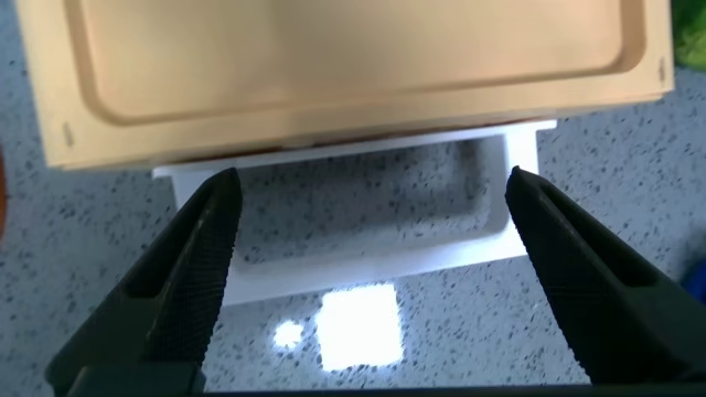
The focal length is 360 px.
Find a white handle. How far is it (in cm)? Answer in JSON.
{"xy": [375, 265], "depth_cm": 14.4}
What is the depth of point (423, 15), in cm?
10.8
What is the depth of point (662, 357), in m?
0.062
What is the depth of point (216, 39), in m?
0.101
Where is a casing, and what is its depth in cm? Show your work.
Location: (353, 55)
Endpoints: (32, 84), (673, 84)
Span in the image = 673 − 32 = 641 px
True span ≈ 19.2 cm
Depth = focal length × true span ÷ span in the image = 360 × 19.2 ÷ 641 = 10.8 cm
